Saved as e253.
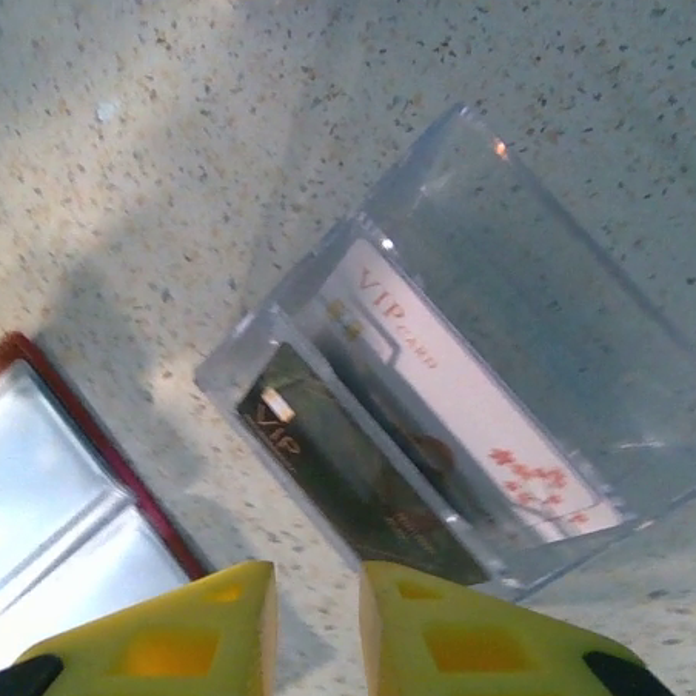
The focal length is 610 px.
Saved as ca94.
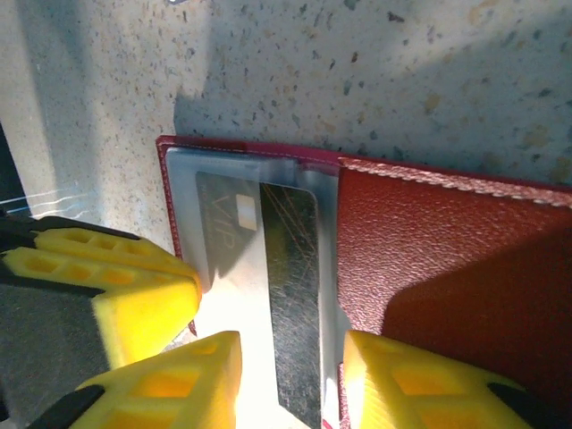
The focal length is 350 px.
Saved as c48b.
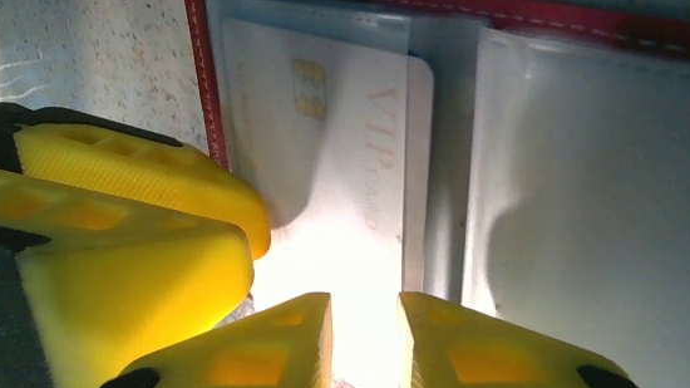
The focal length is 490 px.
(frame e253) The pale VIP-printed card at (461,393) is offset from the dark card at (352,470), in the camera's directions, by 3 cm to the right, 2 cm up and 2 cm back.
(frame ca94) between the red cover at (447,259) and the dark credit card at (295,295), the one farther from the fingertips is the red cover.
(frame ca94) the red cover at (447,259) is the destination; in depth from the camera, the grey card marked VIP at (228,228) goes closer
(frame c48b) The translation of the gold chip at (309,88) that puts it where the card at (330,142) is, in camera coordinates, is 0 cm to the right, 1 cm down and 0 cm forward.
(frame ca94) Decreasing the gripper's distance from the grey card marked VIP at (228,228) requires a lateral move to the left.
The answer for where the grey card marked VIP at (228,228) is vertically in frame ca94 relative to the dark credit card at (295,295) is up.
